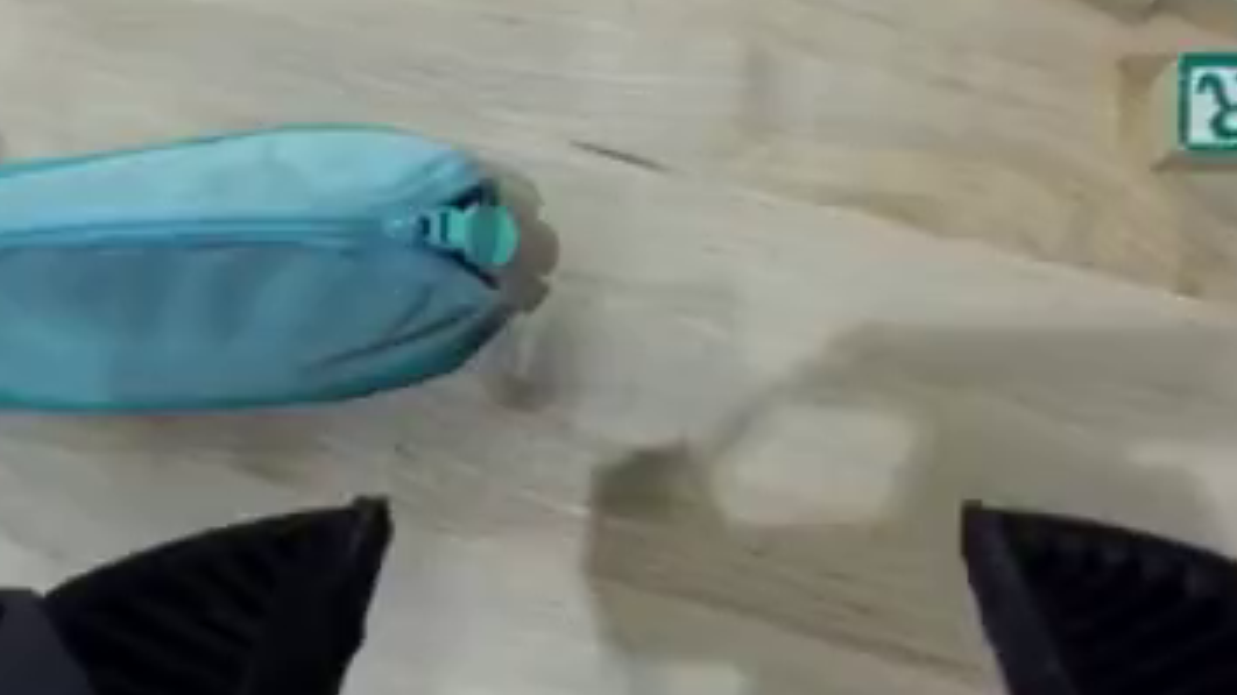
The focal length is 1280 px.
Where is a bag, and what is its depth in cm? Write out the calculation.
Pixel: (141, 274)
Edge pixels: (103, 156), (129, 410)
Size in pixels = √((129 − 103)² + (410 − 156)²) = 255 px
Physical size ≈ 7.7 cm
Distance from the camera = focal length × physical size / size in pixels = 1280 × 7.7 / 255 = 38.7 cm
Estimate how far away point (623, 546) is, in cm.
42.1
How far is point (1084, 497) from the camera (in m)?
0.405
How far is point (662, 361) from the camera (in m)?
0.420
